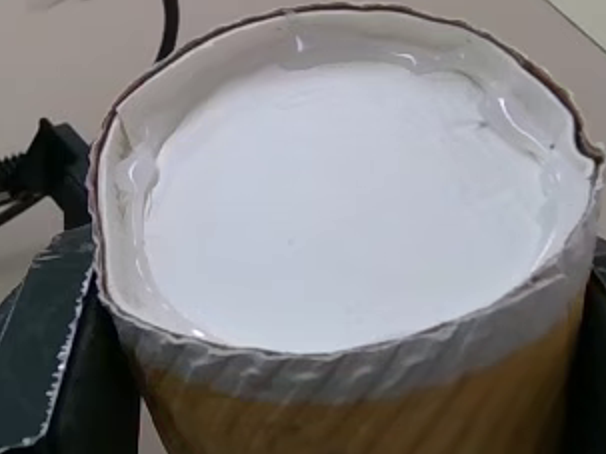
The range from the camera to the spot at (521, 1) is 427 mm.
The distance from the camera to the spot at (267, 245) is 79 mm.
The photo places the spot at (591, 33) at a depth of 394 mm.
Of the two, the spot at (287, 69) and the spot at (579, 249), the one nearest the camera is the spot at (579, 249).
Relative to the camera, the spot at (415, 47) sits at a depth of 96 mm.
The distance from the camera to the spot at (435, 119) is 89 mm.
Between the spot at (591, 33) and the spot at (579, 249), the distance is 358 mm.
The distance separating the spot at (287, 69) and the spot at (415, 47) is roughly 16 mm.
